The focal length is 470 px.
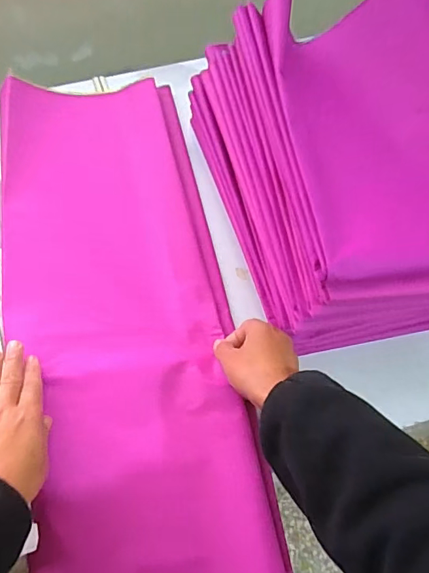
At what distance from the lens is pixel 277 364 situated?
0.424 m

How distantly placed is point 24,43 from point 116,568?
2.233 ft

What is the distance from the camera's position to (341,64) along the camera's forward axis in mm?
566

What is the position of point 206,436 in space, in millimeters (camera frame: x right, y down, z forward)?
(-8, 153, 461)

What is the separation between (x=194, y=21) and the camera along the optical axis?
718 millimetres

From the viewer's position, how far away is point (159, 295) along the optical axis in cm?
53.3

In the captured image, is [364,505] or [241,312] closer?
[364,505]

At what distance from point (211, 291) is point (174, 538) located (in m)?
0.267

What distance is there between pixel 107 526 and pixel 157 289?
0.259 m

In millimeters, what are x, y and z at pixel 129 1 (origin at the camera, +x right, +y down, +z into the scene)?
(-118, -382, 679)

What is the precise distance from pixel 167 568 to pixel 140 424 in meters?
0.138

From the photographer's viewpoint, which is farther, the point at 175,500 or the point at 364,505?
the point at 175,500

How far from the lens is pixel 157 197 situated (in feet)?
1.922

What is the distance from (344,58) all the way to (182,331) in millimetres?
351

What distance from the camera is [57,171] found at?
0.564m

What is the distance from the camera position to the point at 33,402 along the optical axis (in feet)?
1.294

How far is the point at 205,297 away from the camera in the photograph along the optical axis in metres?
0.539

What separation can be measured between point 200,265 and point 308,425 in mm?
263

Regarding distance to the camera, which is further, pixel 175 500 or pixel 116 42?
pixel 116 42

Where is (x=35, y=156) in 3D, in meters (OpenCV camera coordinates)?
(-0.213, -0.152, 0.560)

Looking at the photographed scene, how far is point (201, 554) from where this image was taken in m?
0.417

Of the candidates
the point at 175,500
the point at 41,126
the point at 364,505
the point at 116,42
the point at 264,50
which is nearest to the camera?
the point at 364,505

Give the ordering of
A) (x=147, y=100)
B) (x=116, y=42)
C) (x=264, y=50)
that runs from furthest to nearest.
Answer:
(x=116, y=42), (x=147, y=100), (x=264, y=50)
